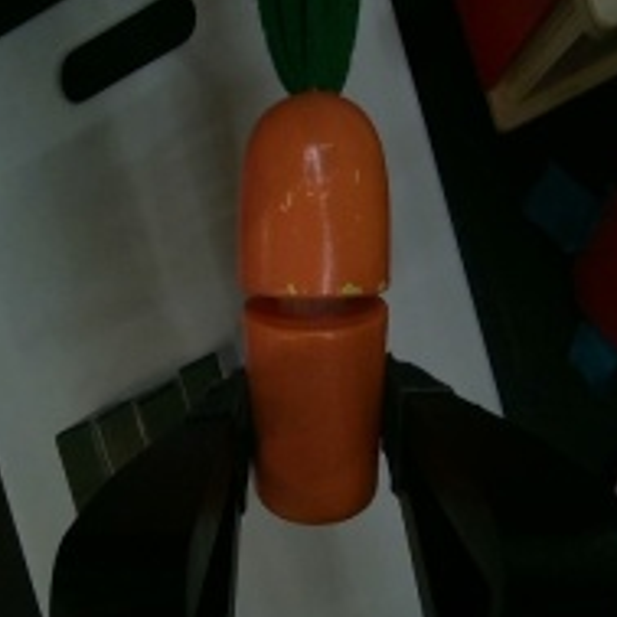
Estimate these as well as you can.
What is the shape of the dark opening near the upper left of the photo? It is an elongated slot with rounded ends.
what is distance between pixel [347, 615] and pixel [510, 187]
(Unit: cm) 18.1
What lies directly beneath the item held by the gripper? A white board
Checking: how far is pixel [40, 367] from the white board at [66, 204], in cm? 6.3
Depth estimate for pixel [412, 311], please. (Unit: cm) 25.5
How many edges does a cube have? Twelve edges
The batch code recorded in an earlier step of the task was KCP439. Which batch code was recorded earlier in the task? KCP439
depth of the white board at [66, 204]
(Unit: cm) 25.3
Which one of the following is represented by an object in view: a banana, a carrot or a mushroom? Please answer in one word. Carrot
